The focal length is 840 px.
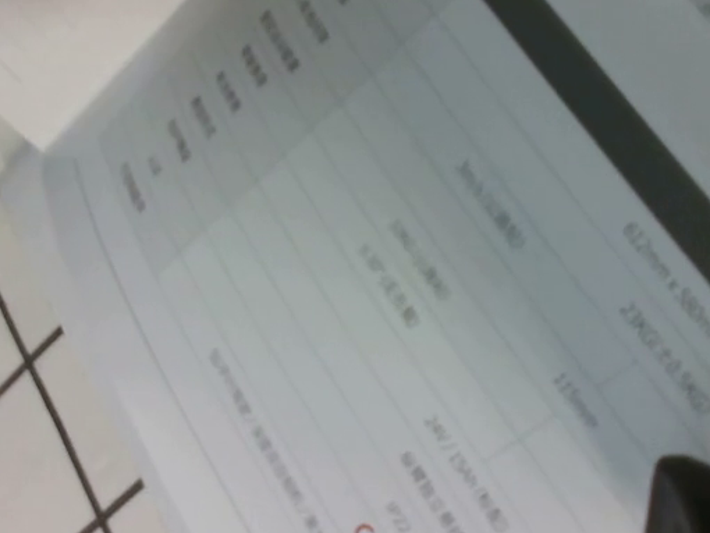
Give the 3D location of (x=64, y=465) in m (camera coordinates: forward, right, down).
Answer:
(0.219, -0.075, 0.051)

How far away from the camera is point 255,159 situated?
7.36 inches

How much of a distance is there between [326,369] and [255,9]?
8.3 cm

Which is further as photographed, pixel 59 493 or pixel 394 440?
pixel 59 493

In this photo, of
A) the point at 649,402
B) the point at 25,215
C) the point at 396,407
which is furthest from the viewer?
the point at 25,215

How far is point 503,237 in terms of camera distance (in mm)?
156

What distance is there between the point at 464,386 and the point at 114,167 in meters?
0.11

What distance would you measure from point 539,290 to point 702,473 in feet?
0.17

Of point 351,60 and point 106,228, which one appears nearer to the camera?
point 351,60

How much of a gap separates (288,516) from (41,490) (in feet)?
0.28

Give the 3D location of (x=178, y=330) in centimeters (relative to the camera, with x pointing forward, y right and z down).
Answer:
(19.3, -4.0, 1.5)

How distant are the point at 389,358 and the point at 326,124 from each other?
51 mm

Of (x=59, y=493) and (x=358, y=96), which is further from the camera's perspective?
(x=59, y=493)

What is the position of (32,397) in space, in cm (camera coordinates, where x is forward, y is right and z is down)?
(22.8, -8.6, 3.5)

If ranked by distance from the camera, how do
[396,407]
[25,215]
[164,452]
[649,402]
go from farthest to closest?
[25,215] → [164,452] → [396,407] → [649,402]

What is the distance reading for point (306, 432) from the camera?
17.2 cm

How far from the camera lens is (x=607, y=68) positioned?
0.15 meters

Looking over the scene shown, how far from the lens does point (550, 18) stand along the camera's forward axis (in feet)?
0.52

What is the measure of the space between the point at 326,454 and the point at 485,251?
0.05 meters

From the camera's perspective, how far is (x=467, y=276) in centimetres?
15.8

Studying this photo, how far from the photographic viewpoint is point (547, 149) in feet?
0.51

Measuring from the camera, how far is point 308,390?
6.79 inches

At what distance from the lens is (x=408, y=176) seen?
0.546ft
